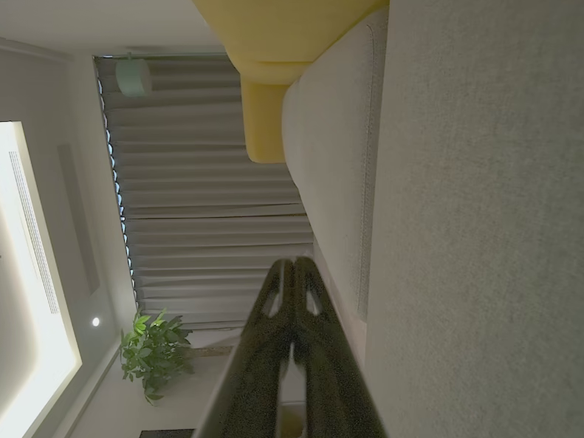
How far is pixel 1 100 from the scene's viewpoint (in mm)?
2603

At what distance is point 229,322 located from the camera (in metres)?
4.31

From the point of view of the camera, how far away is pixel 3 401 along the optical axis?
2.52 m

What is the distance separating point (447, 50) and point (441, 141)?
54 mm

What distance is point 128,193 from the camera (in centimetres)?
386.0

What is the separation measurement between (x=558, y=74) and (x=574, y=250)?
0.07m

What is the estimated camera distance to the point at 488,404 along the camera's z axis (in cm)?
18.1

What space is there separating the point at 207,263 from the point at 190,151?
4.097 ft

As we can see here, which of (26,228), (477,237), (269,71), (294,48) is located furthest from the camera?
(26,228)

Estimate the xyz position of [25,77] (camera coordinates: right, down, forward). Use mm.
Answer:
(-2104, -1121, 2863)

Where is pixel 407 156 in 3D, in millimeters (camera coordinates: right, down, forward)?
(90, -48, 289)

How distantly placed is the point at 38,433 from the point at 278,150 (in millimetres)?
2961

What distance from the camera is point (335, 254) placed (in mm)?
756

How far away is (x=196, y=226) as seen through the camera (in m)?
3.99

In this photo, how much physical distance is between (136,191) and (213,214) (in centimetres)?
83.5

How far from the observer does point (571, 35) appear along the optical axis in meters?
0.14

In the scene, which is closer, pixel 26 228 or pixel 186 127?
pixel 26 228

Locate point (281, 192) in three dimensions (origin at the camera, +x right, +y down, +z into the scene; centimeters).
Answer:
(-11.1, -28.2, 392.9)

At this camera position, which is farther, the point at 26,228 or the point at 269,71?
the point at 26,228

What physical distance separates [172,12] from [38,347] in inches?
111.07

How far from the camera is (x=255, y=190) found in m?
3.92

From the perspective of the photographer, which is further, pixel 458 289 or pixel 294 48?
pixel 294 48

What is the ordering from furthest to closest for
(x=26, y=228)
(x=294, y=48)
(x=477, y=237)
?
1. (x=26, y=228)
2. (x=294, y=48)
3. (x=477, y=237)
